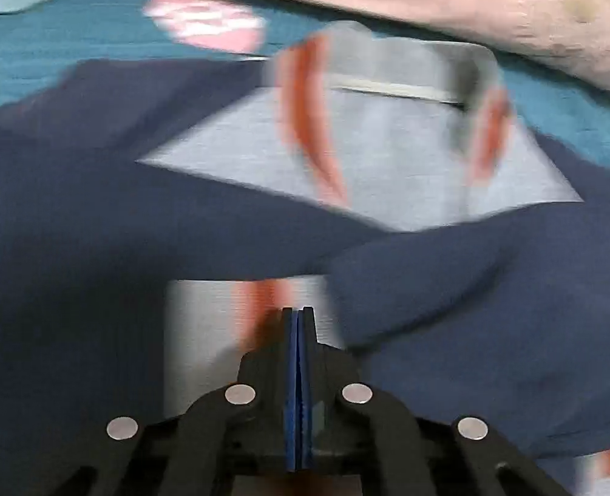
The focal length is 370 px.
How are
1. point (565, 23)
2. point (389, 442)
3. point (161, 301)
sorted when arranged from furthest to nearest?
point (565, 23) → point (161, 301) → point (389, 442)

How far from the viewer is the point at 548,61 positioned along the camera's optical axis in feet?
0.81

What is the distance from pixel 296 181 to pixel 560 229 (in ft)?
0.47

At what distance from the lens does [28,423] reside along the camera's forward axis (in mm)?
90

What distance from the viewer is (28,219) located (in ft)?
0.40

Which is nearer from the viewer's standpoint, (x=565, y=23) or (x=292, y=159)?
(x=292, y=159)

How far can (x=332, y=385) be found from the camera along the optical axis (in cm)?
8.7

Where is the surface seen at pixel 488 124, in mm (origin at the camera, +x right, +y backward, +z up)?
(106, -188, 69)

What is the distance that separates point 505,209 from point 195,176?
0.15 meters

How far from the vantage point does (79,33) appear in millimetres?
189

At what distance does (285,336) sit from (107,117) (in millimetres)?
133

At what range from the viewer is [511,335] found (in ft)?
0.44

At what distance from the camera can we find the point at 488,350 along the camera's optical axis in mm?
131

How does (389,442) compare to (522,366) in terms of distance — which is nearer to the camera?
(389,442)

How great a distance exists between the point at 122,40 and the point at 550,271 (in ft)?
0.91

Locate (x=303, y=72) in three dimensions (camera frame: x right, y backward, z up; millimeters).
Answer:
(0, -177, 90)

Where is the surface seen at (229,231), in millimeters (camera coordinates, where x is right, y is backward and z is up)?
(-28, -134, 6)

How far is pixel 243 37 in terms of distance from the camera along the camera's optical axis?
0.21 m

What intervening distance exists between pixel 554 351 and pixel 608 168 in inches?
7.87

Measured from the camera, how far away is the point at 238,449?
0.07m

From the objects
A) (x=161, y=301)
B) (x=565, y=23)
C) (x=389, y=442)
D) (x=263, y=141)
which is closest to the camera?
(x=389, y=442)

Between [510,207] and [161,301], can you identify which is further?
[510,207]

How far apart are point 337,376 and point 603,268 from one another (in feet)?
0.60
